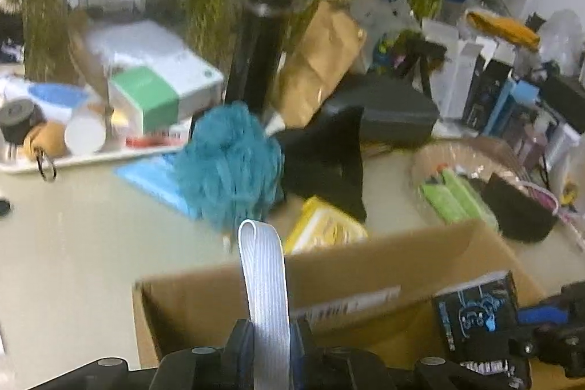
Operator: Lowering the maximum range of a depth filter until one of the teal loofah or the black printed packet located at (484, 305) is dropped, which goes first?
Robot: the teal loofah
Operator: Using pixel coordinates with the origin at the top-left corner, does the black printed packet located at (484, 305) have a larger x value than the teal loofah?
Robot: yes
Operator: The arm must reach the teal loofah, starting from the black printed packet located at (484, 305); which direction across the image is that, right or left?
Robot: left
